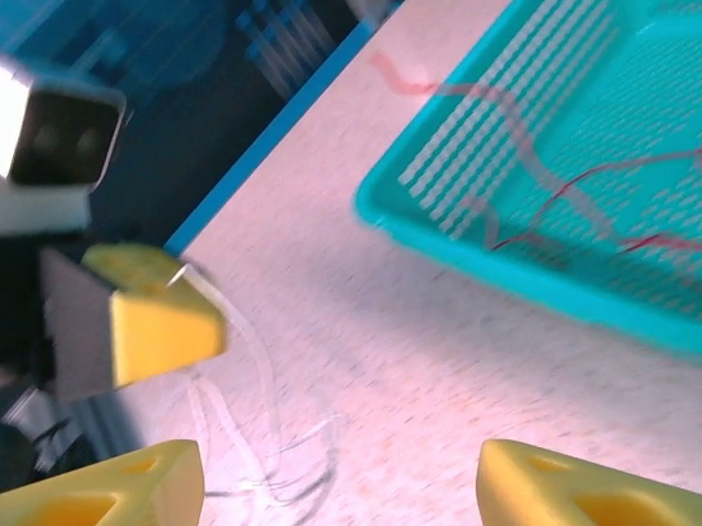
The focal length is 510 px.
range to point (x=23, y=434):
0.429 m
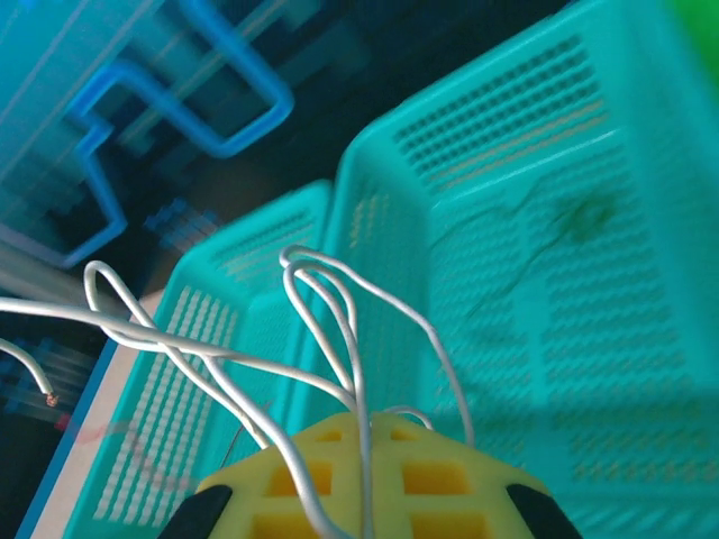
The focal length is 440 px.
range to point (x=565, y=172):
0.376 m
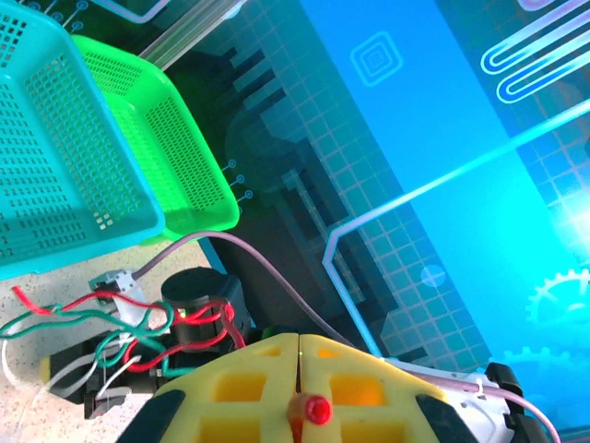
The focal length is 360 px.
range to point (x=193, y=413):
0.057 m
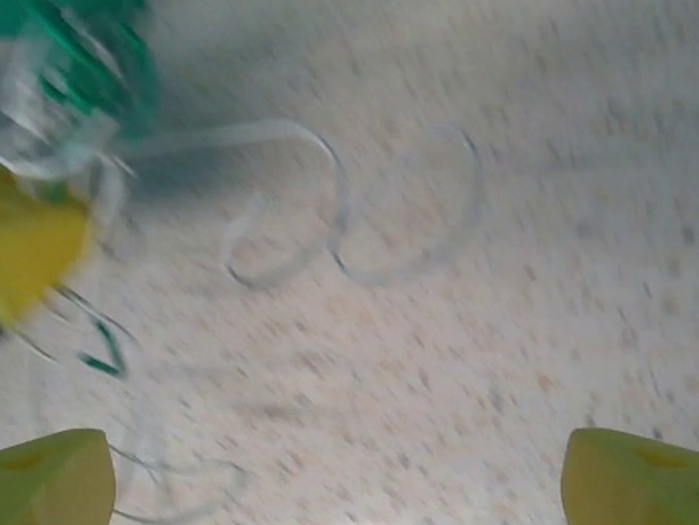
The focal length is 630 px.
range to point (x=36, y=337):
0.355 m
